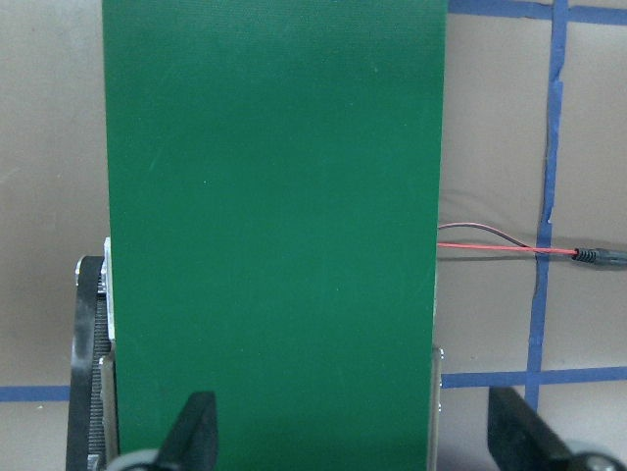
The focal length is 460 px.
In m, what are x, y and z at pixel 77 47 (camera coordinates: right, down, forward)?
(-0.134, -0.106, 0.256)

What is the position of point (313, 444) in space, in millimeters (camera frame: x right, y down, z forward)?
(-1, 102, 223)

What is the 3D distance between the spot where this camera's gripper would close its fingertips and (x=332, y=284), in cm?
6.3

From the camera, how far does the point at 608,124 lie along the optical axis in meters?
0.291

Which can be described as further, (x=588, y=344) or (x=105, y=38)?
(x=588, y=344)

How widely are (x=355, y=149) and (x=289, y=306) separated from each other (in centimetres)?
7.8

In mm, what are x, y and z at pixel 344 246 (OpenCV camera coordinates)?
(13, 5, 210)

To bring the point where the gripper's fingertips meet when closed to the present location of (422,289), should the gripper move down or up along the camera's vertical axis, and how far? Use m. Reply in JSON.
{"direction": "up", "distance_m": 0.032}

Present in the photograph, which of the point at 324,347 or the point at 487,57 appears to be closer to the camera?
the point at 324,347

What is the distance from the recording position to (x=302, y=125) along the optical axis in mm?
202

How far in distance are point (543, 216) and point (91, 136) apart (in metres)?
0.282

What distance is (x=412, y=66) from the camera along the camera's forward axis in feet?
0.662

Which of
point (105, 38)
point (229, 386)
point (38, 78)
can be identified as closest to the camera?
point (105, 38)

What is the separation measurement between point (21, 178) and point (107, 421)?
0.148 metres

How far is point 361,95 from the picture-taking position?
0.663ft

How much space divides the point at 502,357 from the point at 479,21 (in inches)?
8.45

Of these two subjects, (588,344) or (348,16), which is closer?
(348,16)

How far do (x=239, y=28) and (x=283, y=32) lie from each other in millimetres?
19

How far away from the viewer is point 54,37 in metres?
0.254

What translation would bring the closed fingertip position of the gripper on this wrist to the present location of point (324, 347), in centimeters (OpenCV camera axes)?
(-0.7, -0.4, 5.6)

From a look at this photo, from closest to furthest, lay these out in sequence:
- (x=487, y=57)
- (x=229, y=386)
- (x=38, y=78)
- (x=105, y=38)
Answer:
1. (x=105, y=38)
2. (x=229, y=386)
3. (x=38, y=78)
4. (x=487, y=57)

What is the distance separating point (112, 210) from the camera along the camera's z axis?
198 millimetres

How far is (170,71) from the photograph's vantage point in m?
0.194

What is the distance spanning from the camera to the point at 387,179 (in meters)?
0.207

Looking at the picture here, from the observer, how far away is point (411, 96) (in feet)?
0.667

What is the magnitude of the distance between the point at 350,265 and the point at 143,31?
0.440 ft

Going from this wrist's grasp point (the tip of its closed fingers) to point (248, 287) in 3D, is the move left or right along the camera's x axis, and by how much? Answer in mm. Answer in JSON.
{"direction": "left", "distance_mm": 43}
